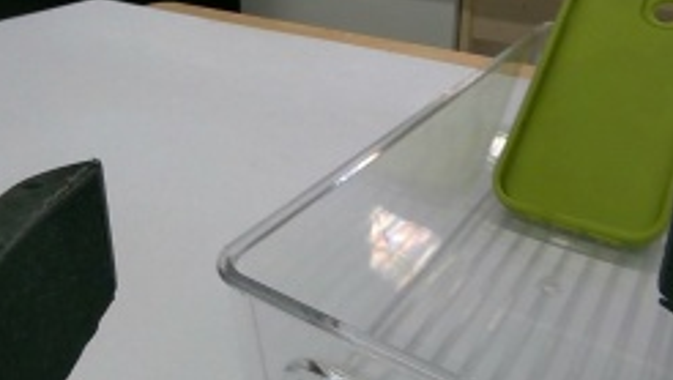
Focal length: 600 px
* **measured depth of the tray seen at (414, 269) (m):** 0.243
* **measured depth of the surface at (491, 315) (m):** 0.222
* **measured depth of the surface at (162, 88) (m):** 0.434
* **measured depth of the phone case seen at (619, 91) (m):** 0.278
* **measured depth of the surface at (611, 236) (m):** 0.254
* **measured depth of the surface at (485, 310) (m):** 0.224
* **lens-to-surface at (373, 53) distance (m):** 0.499
